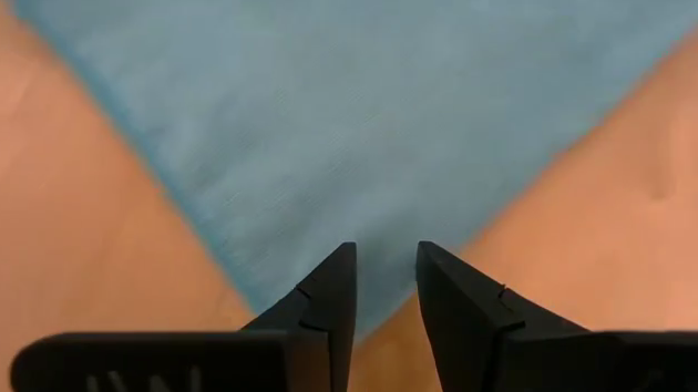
Operator: Is the spot at pixel <222, 26> at less than 10 cm from the camera? Write 1 for yes and 0 for no.
Robot: 0
Operator: What depth would a depth sensor at the camera report for the spot at pixel <270, 116>?
Robot: 13.8 cm
Operator: Could you estimate how far the spot at pixel <603, 344> is from the camera?
Robot: 3.6 cm
Operator: Does the spot at pixel <536, 322> appear deeper in the image than the spot at pixel <576, 226>? Write 1 for yes and 0 for no.
Robot: 0
